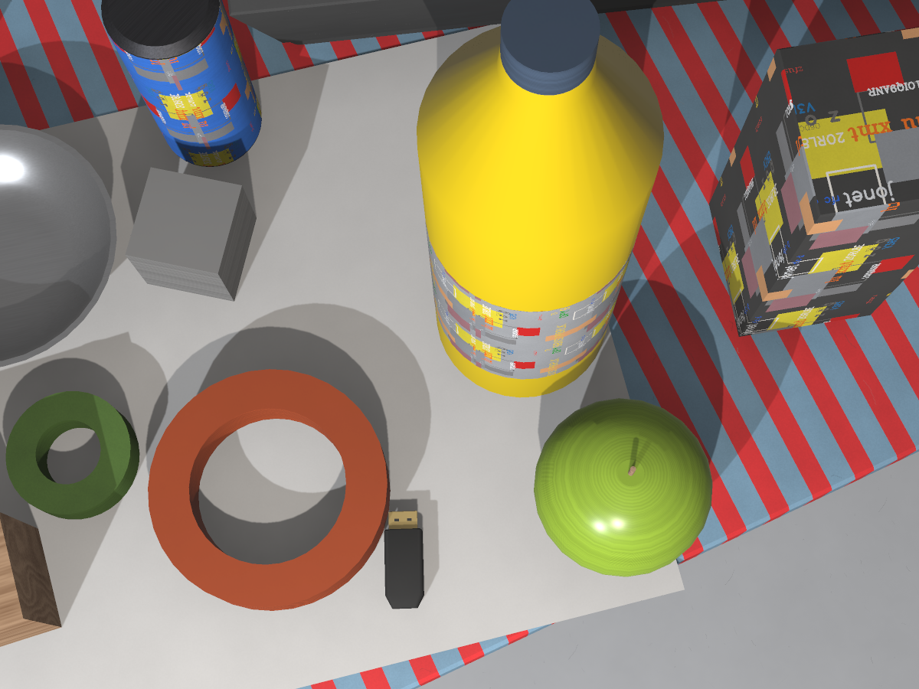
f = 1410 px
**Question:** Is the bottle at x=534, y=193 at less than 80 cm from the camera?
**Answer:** yes

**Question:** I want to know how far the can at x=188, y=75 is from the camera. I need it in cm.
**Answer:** approximately 64.3 cm

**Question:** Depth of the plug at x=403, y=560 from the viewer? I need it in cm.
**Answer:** approximately 68.4 cm

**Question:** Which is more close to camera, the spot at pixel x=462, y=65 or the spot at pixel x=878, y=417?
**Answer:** the spot at pixel x=462, y=65

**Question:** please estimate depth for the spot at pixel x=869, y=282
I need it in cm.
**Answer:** approximately 66.0 cm

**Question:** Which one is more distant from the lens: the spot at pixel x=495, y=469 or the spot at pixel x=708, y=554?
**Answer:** the spot at pixel x=708, y=554

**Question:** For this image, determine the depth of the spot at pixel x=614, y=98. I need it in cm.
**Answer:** approximately 46.2 cm

